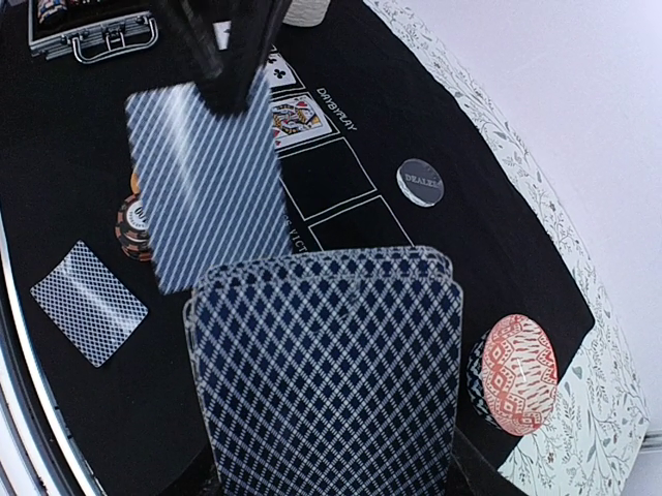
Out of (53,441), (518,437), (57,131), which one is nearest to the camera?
(53,441)

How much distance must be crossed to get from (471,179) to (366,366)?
42.9 cm

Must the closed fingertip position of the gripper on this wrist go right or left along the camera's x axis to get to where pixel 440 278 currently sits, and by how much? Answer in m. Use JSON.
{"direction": "right", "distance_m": 0.019}

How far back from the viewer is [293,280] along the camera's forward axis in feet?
0.203

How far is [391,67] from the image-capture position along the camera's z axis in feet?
1.568

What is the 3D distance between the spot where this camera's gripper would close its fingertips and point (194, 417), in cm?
17.9

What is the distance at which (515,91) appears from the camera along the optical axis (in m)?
0.526

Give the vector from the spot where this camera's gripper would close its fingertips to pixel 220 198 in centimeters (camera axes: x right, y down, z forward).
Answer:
(-4.5, -7.0, 3.8)

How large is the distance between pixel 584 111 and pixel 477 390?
0.473 meters

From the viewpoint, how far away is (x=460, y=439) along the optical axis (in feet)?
0.234

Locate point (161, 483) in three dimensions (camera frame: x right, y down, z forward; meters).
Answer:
(-0.122, 0.170, 0.192)

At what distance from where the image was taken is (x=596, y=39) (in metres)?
0.371

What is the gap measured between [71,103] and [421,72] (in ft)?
1.597

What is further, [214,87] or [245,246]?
[245,246]

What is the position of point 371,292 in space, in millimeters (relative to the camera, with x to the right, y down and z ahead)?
(7, 9, 64)

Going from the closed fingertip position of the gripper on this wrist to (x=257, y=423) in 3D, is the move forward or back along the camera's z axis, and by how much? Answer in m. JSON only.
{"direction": "back", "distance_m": 0.032}

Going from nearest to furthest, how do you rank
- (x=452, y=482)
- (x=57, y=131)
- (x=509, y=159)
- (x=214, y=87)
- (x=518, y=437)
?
1. (x=452, y=482)
2. (x=214, y=87)
3. (x=57, y=131)
4. (x=518, y=437)
5. (x=509, y=159)

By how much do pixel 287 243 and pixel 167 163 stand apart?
5.8 centimetres

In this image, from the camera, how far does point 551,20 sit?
41.3 centimetres

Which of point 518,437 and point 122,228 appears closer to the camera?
point 122,228

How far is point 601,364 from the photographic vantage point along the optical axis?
42.4 centimetres

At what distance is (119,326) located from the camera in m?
0.224

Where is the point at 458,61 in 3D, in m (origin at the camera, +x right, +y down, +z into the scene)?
(0.243, -0.355, 0.587)

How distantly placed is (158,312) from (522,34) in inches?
25.74

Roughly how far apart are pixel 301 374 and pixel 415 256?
0.031 m

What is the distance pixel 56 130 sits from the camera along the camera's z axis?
254 millimetres

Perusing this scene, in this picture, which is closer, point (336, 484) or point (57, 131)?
point (336, 484)
